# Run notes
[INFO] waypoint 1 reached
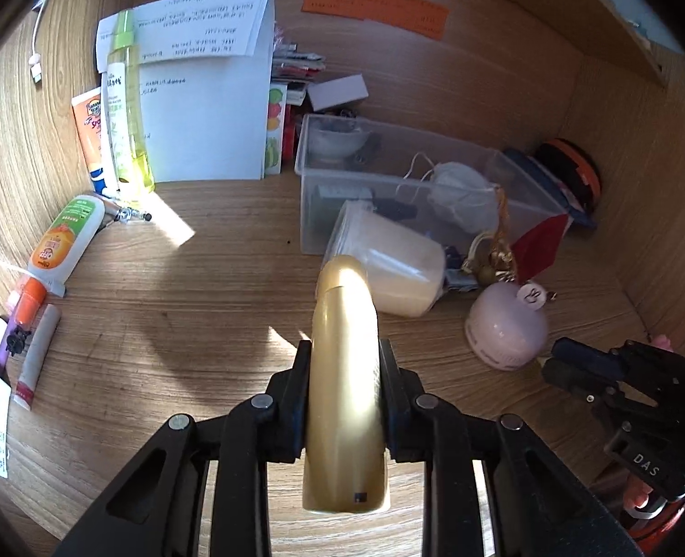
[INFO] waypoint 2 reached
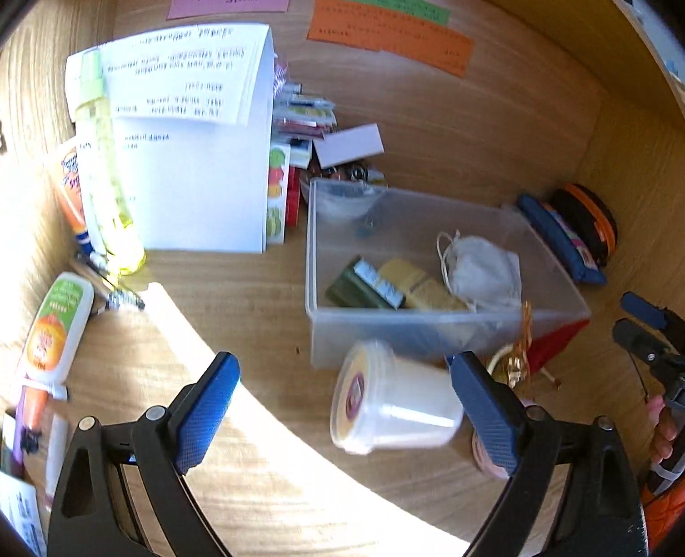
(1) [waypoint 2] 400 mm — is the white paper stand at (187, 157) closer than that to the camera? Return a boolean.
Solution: true
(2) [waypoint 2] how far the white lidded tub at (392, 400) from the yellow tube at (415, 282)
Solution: approx. 131 mm
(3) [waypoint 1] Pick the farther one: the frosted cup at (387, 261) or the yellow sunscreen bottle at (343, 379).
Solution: the frosted cup
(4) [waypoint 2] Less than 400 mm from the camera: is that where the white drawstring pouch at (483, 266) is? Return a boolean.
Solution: true
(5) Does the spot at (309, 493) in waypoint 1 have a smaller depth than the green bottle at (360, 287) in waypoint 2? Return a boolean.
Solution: true
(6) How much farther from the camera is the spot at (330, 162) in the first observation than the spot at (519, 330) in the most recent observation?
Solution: 146 mm
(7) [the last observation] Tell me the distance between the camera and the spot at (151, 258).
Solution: approx. 246 mm
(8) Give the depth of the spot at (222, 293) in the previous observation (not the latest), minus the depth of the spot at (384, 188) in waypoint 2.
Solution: -86 mm
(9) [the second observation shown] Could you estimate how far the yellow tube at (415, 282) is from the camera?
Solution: approx. 240 mm
